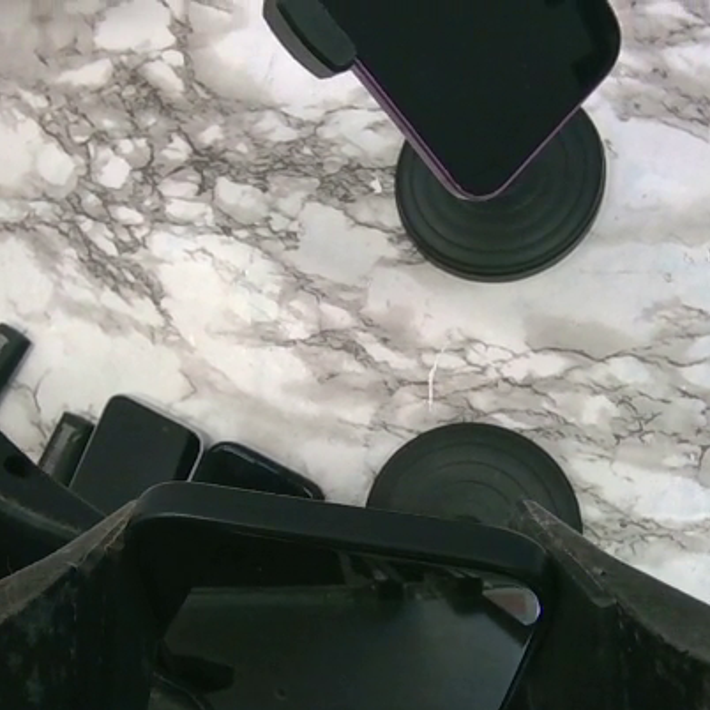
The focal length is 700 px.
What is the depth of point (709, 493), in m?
0.344
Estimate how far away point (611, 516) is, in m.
0.353
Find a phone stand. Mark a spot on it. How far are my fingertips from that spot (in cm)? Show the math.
Where the fingertips would meet: at (338, 519), depth ≈ 14.9 cm
Phone stand: at (511, 237), depth ≈ 36.2 cm
Ahead = object depth - fingertip depth = 36.2 - 14.9 = 21.3 cm
Right of the fingertips ≈ 8.2 cm
Down from the fingertips ≈ -12.0 cm
Straight-line distance = √(ahead² + right² + down²) = √(21.3² + 8.2² + (-12.0)²) = 25.8 cm
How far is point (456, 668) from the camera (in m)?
0.128
